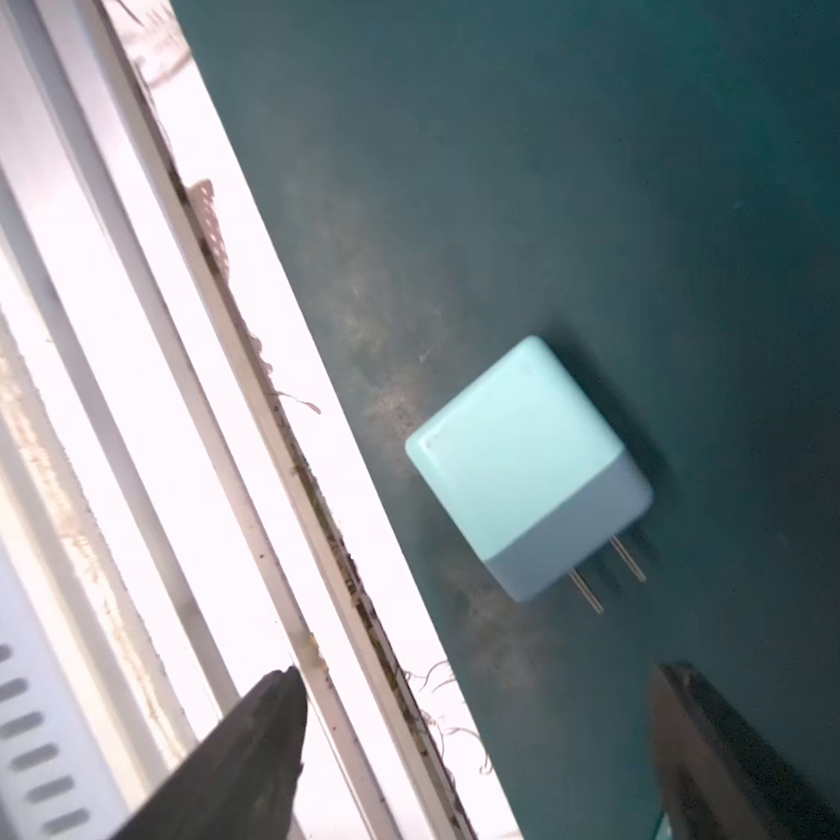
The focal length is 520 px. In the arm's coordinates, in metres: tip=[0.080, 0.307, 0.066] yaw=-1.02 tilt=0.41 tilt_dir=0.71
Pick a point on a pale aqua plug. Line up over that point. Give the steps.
Pale aqua plug: at (526, 468)
Where the gripper would land: (495, 602)
Gap right in the picture ≈ 0.008 m
Gap up in the picture ≈ 0.041 m
Picture right, in the arm's axes = (cos(yaw), sin(yaw)) = (cos(-1.02), sin(-1.02)) = (0.523, -0.852)
Picture up, in the arm's axes = (-sin(yaw), cos(yaw)) = (0.852, 0.523)
Move = gap right · picture right + gap up · picture up = 0.008 · (0.523, -0.852) + 0.041 · (0.852, 0.523) = (0.039, 0.015) m
New position = tip + move = (0.080, 0.307) + (0.039, 0.015) = (0.119, 0.322) m
Distance to move = √(0.039² + 0.015²) = 0.042 m
Lined up to begin with (within 0.02 m)? 0.042 ≥ 0.02, so no
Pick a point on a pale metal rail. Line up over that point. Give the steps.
Pale metal rail: at (174, 452)
Where the gripper would land: (495, 602)
Gap right in the picture ≈ -0.096 m
Gap up in the picture ≈ 0.040 m
Picture right, in the arm's axes = (cos(yaw), sin(yaw)) = (cos(-1.02), sin(-1.02)) = (0.523, -0.852)
Picture up, in the arm's axes = (-sin(yaw), cos(yaw)) = (0.852, 0.523)
Move = gap right · picture right + gap up · picture up = -0.096 · (0.523, -0.852) + 0.040 · (0.852, 0.523) = (-0.016, 0.103) m
New position = tip + move = (0.080, 0.307) + (-0.016, 0.103) = (0.064, 0.410) m
Distance to move = √((-0.016)² + 0.103²) = 0.104 m
Lined up to begin with (within 0.02 m)? 0.104 ≥ 0.02, so no
